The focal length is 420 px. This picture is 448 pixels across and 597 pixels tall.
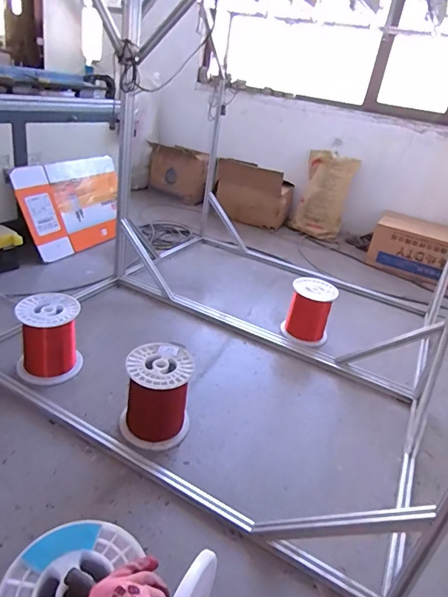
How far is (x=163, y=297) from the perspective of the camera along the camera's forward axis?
77.02 inches

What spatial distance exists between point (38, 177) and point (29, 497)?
1.650m

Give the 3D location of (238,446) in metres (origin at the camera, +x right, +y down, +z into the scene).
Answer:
(0.044, 0.446, 1.288)

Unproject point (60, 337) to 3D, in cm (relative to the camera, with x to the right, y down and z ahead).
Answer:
(-52.6, 12.6, 134.8)

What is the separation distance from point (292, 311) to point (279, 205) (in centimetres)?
121.3

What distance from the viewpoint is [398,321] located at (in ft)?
6.789

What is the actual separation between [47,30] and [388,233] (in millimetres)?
2252

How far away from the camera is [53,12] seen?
2.159 metres

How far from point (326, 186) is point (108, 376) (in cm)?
186.7

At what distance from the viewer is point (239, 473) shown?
120.8 centimetres

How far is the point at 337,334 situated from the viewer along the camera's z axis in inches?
74.60

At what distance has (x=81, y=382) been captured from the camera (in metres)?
1.414

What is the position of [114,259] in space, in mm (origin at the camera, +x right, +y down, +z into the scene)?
(-596, -211, 2265)

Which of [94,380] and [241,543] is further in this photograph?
[94,380]

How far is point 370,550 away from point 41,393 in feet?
3.411

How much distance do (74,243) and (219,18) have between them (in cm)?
139.3

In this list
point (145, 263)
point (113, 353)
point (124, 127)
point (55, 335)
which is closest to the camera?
point (55, 335)

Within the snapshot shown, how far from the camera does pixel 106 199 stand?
2440mm

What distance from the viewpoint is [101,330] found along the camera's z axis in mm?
1729

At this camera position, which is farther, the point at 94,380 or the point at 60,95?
the point at 60,95

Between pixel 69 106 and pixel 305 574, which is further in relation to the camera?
pixel 69 106

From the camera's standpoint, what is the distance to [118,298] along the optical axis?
6.320 ft

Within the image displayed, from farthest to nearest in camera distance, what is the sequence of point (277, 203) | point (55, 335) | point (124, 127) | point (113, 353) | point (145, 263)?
point (277, 203)
point (145, 263)
point (124, 127)
point (113, 353)
point (55, 335)
